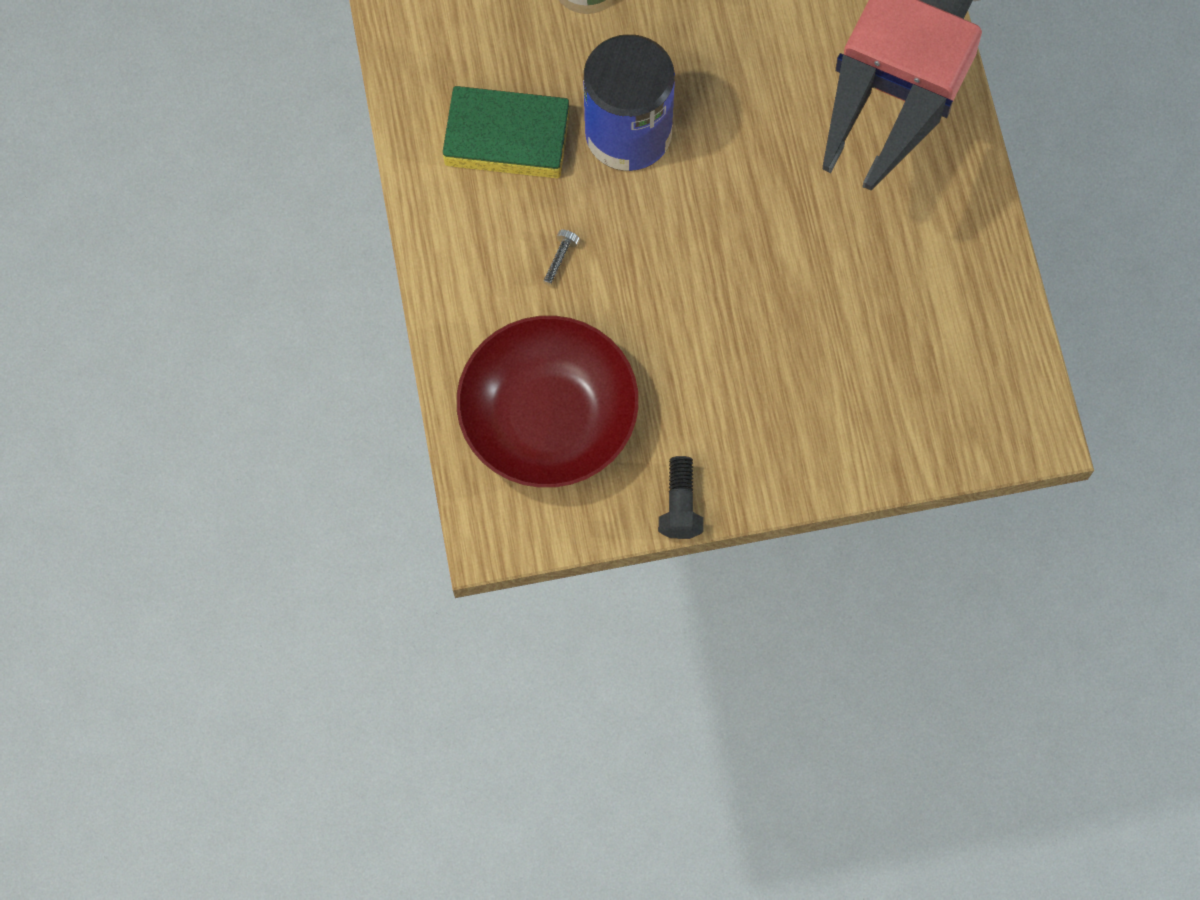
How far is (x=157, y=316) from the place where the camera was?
2.662 m

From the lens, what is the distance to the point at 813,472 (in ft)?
5.779

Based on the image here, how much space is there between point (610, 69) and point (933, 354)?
35.3 cm

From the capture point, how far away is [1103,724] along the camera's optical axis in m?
2.497

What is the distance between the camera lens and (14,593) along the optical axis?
8.385 ft

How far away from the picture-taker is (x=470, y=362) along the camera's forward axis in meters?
1.754

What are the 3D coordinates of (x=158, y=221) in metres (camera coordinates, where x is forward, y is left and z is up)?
(2.702, 0.550, 0.284)

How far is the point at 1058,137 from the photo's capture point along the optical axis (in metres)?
2.726

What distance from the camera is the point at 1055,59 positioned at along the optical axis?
2.760 metres

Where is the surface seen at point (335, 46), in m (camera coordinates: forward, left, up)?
(2.775, 0.338, 0.516)

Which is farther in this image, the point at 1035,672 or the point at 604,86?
the point at 1035,672

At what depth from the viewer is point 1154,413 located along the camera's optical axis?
2613mm

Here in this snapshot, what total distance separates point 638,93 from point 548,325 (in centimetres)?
20.1

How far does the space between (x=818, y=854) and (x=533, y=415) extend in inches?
34.96

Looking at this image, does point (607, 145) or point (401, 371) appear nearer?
point (607, 145)

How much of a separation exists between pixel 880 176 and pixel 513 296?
32.5cm

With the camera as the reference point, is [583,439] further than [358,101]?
No
